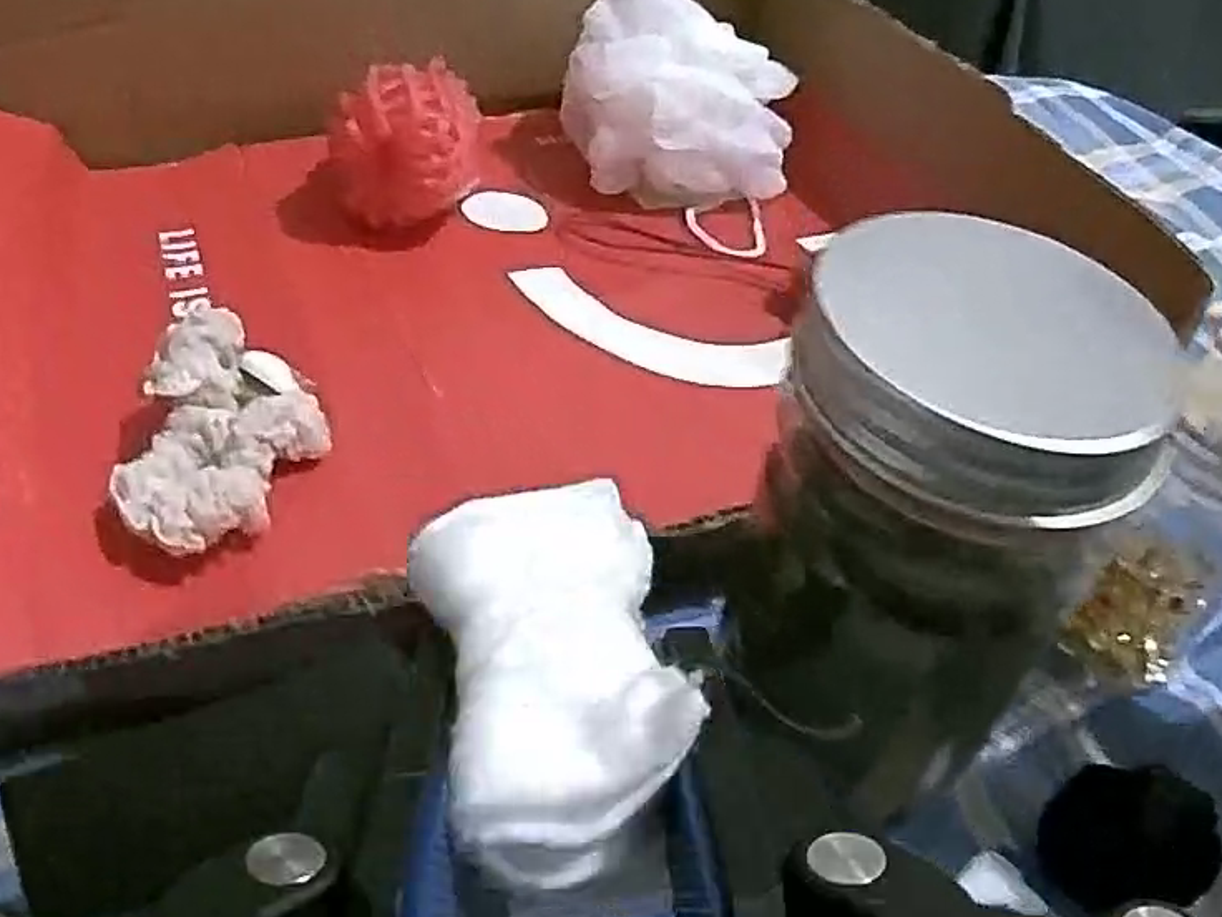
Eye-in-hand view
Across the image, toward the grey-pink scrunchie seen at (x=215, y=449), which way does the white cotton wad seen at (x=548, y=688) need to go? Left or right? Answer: Left
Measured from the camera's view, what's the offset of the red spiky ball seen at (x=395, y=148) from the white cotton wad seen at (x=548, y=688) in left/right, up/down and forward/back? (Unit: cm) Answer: Left 5.2 centimeters, up 11.0 centimeters, forward 22.5 centimeters
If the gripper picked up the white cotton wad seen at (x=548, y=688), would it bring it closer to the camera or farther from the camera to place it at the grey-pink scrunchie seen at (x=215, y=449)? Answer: Farther
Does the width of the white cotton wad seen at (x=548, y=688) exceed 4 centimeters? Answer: No
